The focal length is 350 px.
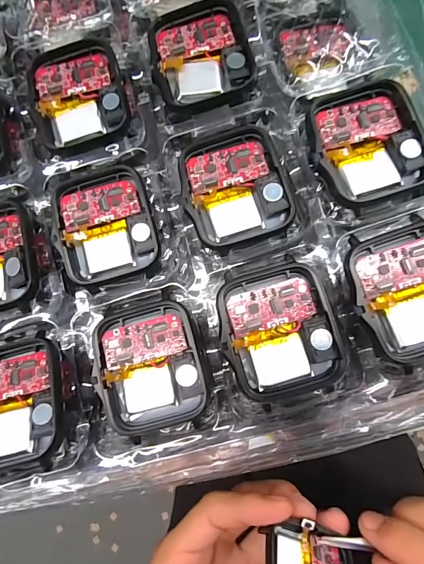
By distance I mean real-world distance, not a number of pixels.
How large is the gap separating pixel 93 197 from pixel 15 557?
1.069 meters

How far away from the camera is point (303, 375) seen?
120 millimetres

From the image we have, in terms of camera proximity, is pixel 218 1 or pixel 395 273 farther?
pixel 218 1

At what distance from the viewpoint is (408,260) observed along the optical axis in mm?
121

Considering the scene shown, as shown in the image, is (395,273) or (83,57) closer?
(395,273)

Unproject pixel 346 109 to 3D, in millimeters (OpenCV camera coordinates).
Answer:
(49, -64, 131)

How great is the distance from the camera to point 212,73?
0.141m

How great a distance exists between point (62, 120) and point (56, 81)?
0.016 meters

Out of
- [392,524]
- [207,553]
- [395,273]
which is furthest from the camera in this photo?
[207,553]

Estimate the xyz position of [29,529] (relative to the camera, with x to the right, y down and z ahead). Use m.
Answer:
(-0.437, 0.596, 0.825)

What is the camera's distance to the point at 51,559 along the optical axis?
82.1cm

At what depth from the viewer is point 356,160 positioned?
0.425 ft

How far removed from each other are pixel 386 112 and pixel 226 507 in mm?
192

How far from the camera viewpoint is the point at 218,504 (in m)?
0.180

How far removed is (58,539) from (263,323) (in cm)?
101.3

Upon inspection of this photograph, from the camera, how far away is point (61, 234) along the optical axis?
13.5cm

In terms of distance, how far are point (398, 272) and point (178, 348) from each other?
0.265 feet

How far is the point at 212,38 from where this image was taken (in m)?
0.141

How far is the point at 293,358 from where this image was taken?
4.79 inches

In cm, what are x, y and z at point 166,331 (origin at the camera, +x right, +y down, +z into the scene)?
(-1.7, 1.9, 12.9)

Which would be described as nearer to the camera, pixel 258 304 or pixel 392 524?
pixel 258 304

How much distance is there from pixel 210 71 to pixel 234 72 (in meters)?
0.010

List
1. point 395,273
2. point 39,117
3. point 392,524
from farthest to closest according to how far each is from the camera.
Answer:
1. point 392,524
2. point 39,117
3. point 395,273
